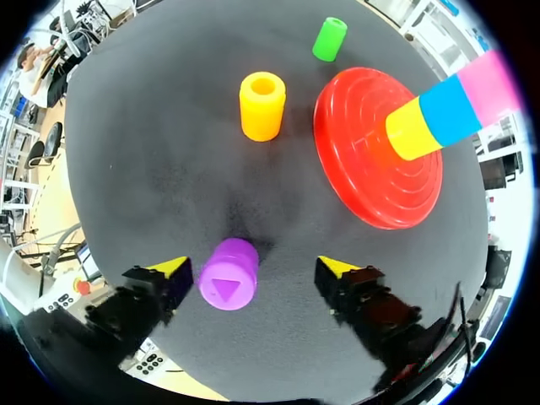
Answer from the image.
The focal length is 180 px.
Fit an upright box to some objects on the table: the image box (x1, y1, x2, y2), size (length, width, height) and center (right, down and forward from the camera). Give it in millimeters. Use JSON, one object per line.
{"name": "purple cylinder", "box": [198, 238, 258, 310], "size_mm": [32, 28, 54], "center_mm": [-22, 41, 107]}
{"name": "yellow hollow cylinder", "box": [239, 72, 286, 142], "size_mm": [29, 27, 53], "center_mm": [-5, -62, 112]}

